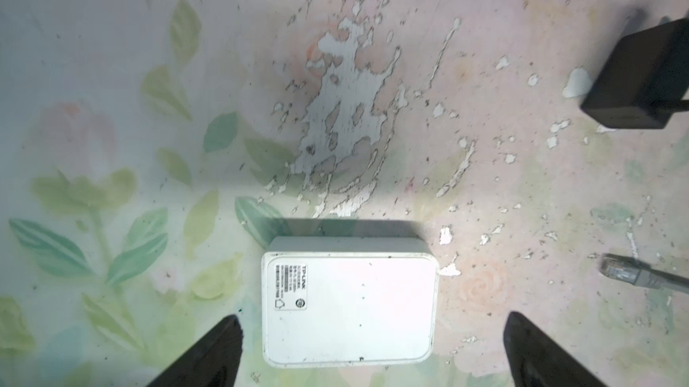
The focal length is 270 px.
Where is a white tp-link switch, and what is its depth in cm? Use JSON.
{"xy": [350, 307], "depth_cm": 16.0}
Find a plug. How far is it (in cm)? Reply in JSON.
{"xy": [616, 268], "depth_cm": 19.0}
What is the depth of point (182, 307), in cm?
17.2
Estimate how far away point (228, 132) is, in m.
0.158
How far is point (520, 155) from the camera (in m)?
0.178
